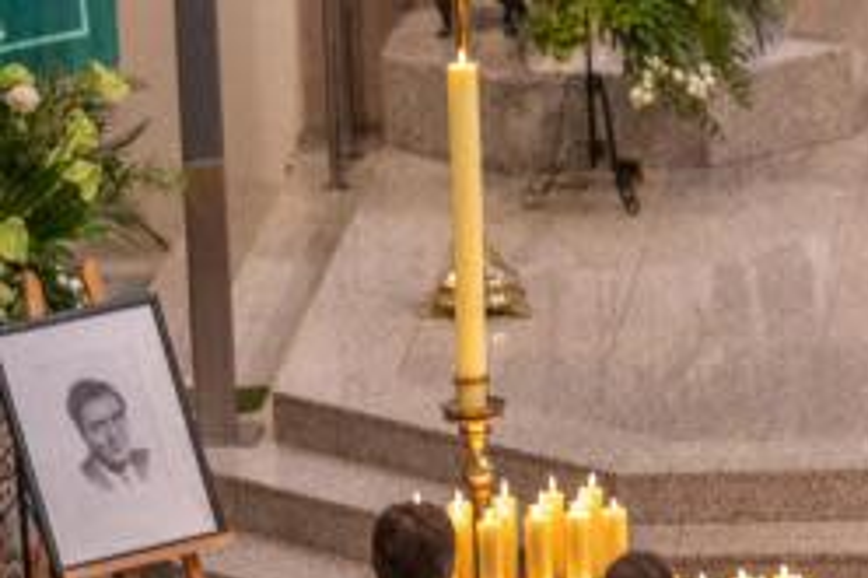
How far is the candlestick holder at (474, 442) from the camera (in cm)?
1794.2
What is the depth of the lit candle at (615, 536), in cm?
1823.2
